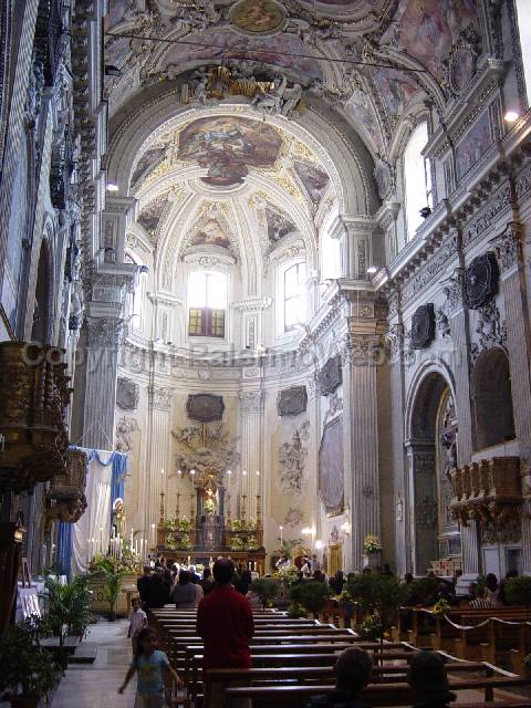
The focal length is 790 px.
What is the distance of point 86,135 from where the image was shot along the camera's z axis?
643 inches

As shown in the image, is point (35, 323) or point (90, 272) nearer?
point (35, 323)

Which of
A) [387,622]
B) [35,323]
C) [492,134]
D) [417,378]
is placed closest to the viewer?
[387,622]

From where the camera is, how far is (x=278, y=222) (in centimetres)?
3206

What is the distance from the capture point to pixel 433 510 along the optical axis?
68.4ft

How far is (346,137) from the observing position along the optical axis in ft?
82.2

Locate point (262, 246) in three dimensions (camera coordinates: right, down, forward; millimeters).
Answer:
(-115, -4491, 32938)

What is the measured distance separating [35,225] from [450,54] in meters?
12.9

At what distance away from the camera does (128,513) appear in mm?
28594

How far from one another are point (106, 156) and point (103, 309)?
451 cm

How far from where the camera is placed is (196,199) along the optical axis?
31.5 meters

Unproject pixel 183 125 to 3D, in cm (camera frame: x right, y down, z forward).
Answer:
(-272, -754, 2612)

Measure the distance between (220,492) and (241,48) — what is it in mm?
15763

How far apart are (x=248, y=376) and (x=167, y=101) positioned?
1186 centimetres

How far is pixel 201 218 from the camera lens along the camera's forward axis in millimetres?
32562

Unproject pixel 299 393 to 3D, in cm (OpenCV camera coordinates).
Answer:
(128, 149, 2995)

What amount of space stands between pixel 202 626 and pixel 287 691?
859 millimetres

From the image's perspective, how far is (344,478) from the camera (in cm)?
2355

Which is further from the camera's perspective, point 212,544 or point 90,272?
point 212,544

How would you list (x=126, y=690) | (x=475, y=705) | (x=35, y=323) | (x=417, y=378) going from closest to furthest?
(x=475, y=705), (x=126, y=690), (x=35, y=323), (x=417, y=378)

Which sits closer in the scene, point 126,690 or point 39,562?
point 126,690

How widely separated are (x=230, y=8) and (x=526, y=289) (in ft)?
37.8

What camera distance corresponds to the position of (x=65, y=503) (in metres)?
16.2
